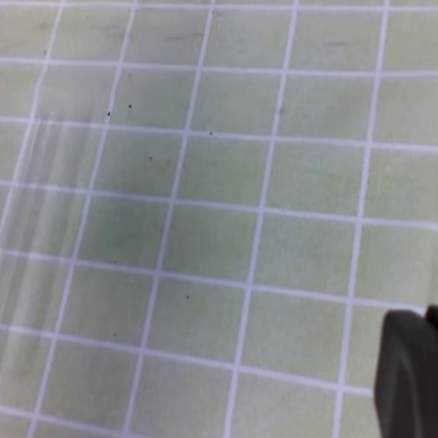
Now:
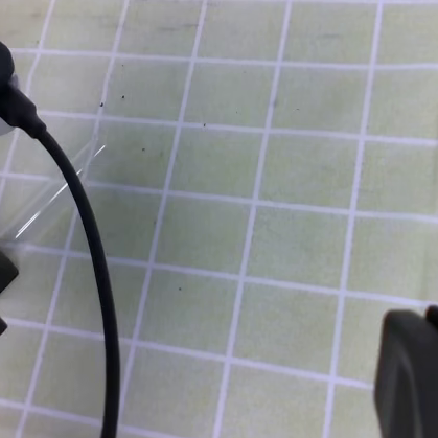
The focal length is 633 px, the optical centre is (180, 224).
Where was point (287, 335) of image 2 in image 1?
[295, 343]
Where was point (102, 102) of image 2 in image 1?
[109, 112]
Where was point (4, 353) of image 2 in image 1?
[13, 362]
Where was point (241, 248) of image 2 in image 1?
[249, 256]
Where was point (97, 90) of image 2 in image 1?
[104, 99]
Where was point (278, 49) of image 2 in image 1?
[284, 57]
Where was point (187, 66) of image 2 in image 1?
[193, 75]
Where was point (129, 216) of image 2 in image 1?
[136, 225]
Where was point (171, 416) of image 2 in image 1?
[180, 425]
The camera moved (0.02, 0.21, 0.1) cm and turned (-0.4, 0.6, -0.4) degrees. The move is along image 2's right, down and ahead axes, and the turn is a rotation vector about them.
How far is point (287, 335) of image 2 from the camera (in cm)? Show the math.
In image 1: (295, 343)
Lens distortion: small
Corrected for the turn = (295, 343) rotated by (0.4, -0.6, 0.4) degrees = (287, 339)
Disparity in y = 339 - 335 = 4 px, too small to triangulate
Estimated depth ≈ 29.8 cm
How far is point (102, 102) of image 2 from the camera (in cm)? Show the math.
In image 1: (109, 112)
Lens distortion: small
Corrected for the turn = (109, 112) rotated by (0.4, -0.6, 0.4) degrees = (103, 107)
Disparity in y = 107 - 102 = 5 px, too small to triangulate
Estimated depth ≈ 36.0 cm
